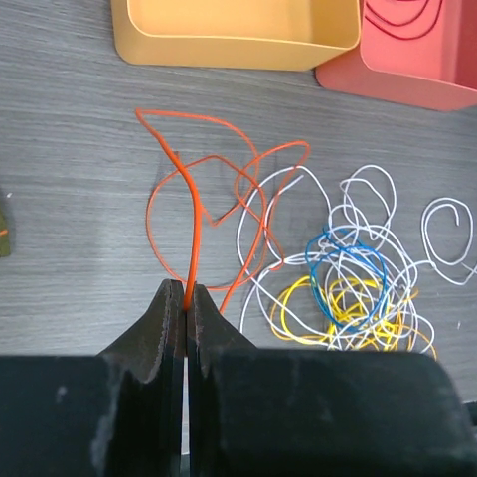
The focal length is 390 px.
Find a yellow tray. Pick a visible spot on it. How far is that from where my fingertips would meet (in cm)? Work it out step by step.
Where the fingertips would meet: at (183, 288), depth ~ 14.9 cm
Yellow tray: at (177, 44), depth ~ 26.0 cm
Forward = object depth - fingertip depth = 26.0 - 14.9 = 11.1 cm
Right of the fingertips ~ -0.7 cm
Down from the fingertips ~ -15.0 cm
Total distance = sqrt(forward**2 + right**2 + down**2) = sqrt(11.1**2 + (-0.7)**2 + (-15.0)**2) = 18.7 cm
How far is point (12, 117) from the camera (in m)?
0.27
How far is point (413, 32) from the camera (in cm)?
38.9
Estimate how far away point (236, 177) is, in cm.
33.4
